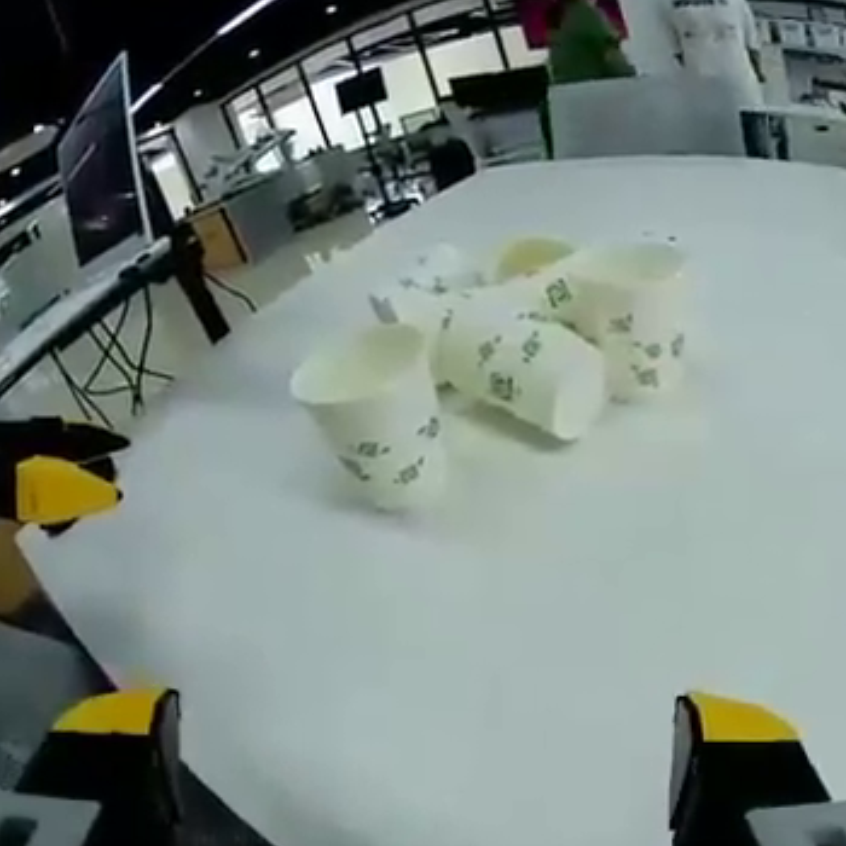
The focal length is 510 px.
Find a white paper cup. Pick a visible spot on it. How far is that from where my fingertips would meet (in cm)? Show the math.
Where the fingertips would meet: at (464, 656), depth ≈ 12.8 cm
White paper cup: at (530, 366), depth ≈ 26.1 cm
Forward = object depth − fingertip depth = 26.1 − 12.8 = 13.3 cm
Right of the fingertips ≈ 4.6 cm
Down from the fingertips ≈ -9.9 cm
Straight-line distance = √(forward² + right² + down²) = √(13.3² + 4.6² + (-9.9)²) = 17.2 cm
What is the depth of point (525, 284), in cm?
33.6
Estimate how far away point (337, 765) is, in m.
0.175
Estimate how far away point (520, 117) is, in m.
3.433
